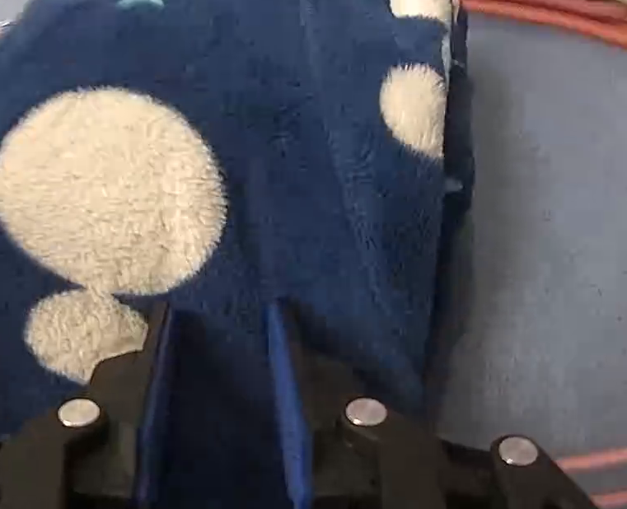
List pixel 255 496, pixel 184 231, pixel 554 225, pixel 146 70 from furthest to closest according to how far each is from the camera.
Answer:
pixel 554 225
pixel 146 70
pixel 184 231
pixel 255 496

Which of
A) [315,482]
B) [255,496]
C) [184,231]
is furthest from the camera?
[184,231]

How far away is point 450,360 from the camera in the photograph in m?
0.156

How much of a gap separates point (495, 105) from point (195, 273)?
17.7 centimetres

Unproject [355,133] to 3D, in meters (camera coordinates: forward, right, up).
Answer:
(0.130, 0.011, 0.031)

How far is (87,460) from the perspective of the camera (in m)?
0.068

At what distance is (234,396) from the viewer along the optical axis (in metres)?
0.104

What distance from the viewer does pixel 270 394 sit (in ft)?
0.346

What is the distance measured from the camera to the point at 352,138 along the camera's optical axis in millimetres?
130

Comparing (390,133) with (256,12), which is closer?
(390,133)

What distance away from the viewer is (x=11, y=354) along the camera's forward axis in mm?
102

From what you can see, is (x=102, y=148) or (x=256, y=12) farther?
(x=256, y=12)

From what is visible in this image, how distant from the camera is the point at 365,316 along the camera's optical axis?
11.3 centimetres

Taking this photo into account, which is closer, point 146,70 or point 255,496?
point 255,496

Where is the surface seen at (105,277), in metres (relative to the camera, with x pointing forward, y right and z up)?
(0.111, -0.048, -0.006)

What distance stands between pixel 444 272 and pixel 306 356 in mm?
90

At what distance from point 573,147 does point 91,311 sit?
0.200 meters

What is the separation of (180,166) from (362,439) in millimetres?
81

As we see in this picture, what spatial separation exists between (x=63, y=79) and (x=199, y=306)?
0.089 meters

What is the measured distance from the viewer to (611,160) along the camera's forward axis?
194mm

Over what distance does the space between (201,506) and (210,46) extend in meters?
0.129

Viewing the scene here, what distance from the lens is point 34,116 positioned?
0.131 metres

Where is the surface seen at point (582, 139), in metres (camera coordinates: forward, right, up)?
(0.204, 0.125, 0.047)
